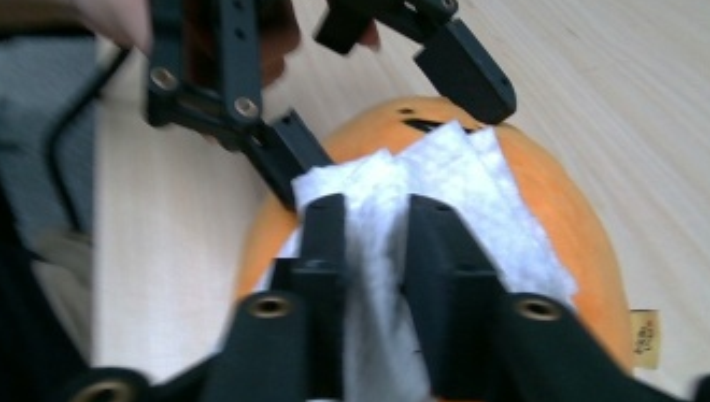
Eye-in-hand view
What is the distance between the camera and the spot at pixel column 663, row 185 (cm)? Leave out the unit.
26.8
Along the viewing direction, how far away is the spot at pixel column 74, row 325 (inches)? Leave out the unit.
11.1
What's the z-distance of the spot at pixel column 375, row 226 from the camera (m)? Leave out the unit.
0.094
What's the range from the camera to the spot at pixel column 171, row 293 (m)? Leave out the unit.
0.210
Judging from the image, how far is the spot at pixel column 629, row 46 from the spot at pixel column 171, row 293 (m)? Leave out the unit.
0.357
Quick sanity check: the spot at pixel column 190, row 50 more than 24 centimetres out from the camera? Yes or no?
no
